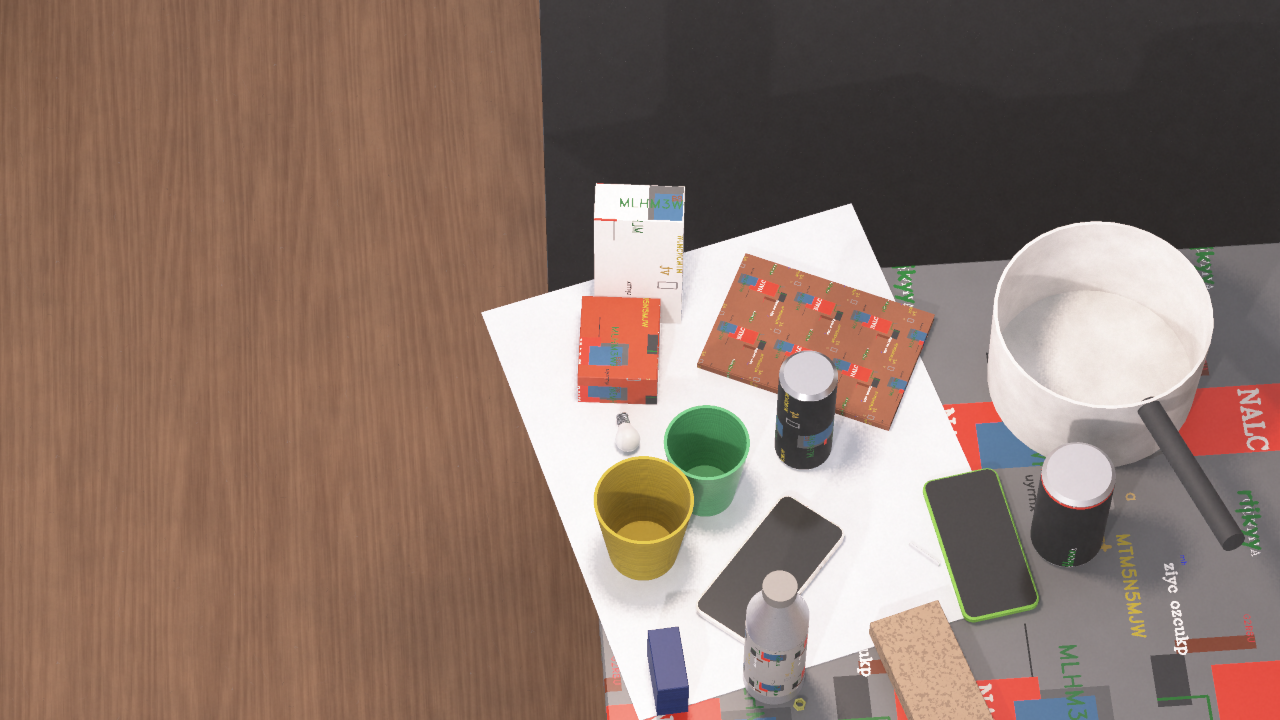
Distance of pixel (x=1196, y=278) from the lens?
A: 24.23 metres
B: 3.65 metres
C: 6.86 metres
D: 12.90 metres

B

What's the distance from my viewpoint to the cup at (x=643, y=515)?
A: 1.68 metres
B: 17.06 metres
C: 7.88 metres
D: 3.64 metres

D

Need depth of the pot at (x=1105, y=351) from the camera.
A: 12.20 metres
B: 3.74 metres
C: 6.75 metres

B

